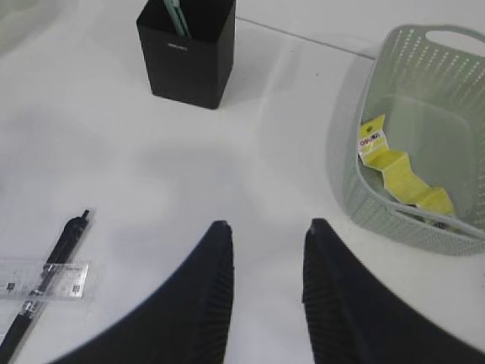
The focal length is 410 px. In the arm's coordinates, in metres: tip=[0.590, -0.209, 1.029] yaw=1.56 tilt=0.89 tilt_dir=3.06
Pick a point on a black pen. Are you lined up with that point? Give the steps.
Black pen: pixel (73, 229)
Where the gripper would land, going straight down: (236, 310)
Offset right in the image ≈ -0.140 m
Offset up in the image ≈ 0.066 m
Image right, in the arm's axes = (cos(yaw), sin(yaw)) = (cos(1.56), sin(1.56)) = (0.011, 1.000)
Image up, in the arm's axes = (-sin(yaw), cos(yaw)) = (-1.000, 0.011)
Move = offset right × image right + offset up × image up = -0.140 × (0.011, 1.000) + 0.066 × (-1.000, 0.011) = (-0.068, -0.139) m
Goal = tip + move = (0.590, -0.209) + (-0.068, -0.139) = (0.522, -0.348) m
Distance to move = √((-0.068)² + (-0.139)²) = 0.155 m
Lined up (within 0.02 m)? 0.155 ≥ 0.02, so no
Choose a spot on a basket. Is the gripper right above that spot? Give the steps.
Basket: pixel (461, 110)
Where the gripper would land, going straight down: (236, 310)
Offset right in the image ≈ 0.248 m
Offset up in the image ≈ 0.207 m
Image right, in the arm's axes = (cos(yaw), sin(yaw)) = (cos(1.56), sin(1.56)) = (0.011, 1.000)
Image up, in the arm's axes = (-sin(yaw), cos(yaw)) = (-1.000, 0.011)
Move = offset right × image right + offset up × image up = 0.248 × (0.011, 1.000) + 0.207 × (-1.000, 0.011) = (-0.204, 0.250) m
Goal = tip + move = (0.590, -0.209) + (-0.204, 0.250) = (0.386, 0.041) m
Distance to move = √((-0.204)² + 0.250²) = 0.323 m
Lined up (within 0.02 m)? 0.323 ≥ 0.02, so no
